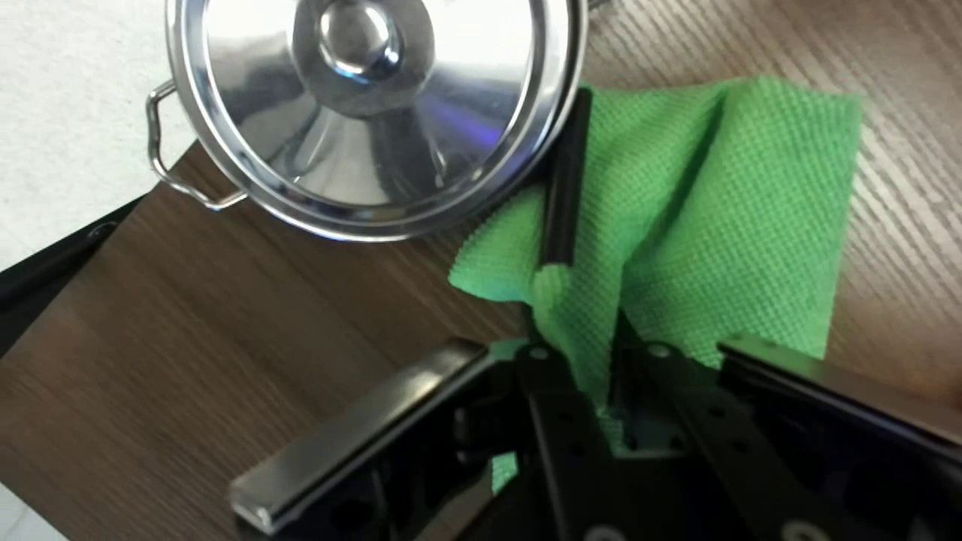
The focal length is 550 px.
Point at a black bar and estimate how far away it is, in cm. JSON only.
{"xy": [564, 187], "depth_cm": 13.8}
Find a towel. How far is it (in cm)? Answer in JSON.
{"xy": [752, 225], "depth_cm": 14.5}
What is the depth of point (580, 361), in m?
0.142
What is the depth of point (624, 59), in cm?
16.4
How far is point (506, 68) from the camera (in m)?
0.133
